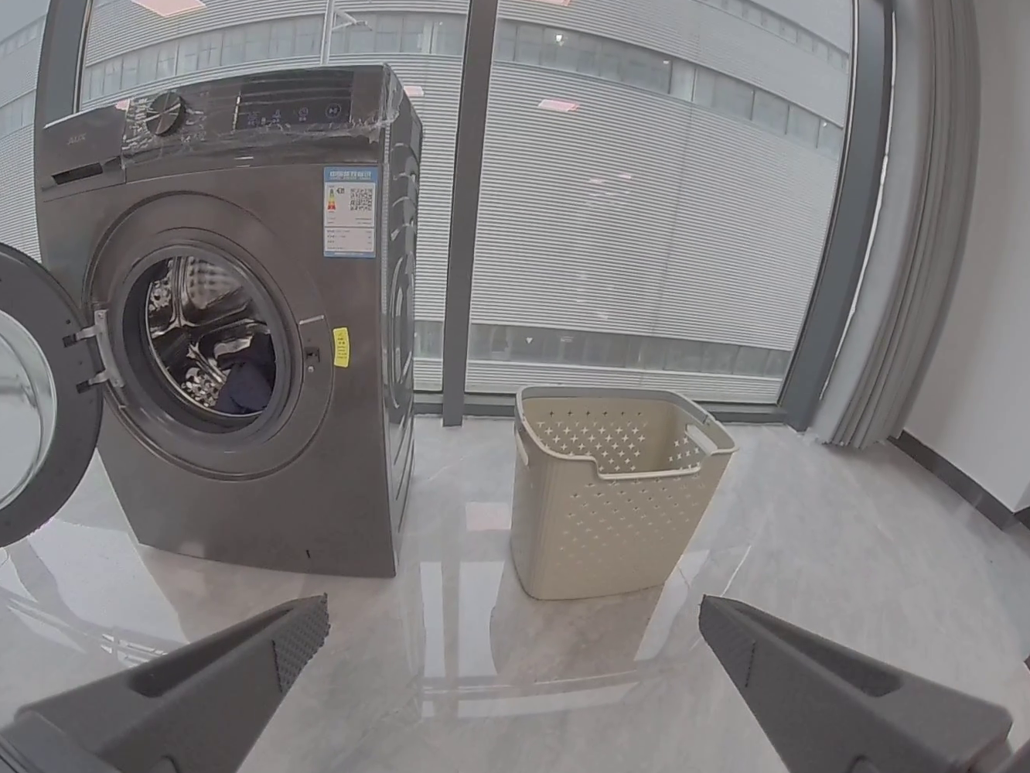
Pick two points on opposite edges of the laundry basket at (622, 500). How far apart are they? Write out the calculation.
Physical span ≈ 42.0 cm
Edges: (619, 594), (627, 388)
Span in pixels = √((627 - 619)² + (594 - 388)²) = 206 px
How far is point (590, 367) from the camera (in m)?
1.445
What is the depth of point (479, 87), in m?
0.887
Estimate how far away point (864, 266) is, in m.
1.203
